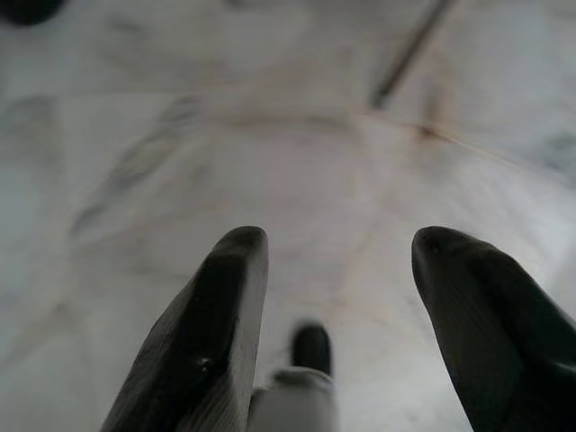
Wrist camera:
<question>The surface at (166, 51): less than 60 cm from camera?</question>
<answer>no</answer>
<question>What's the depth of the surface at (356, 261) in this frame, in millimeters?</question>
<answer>about 671 mm</answer>
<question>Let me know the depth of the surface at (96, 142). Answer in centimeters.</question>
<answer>about 82.1 cm</answer>
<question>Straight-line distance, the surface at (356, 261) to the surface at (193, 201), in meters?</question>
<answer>about 0.365 m</answer>
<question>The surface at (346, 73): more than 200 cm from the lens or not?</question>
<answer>no</answer>
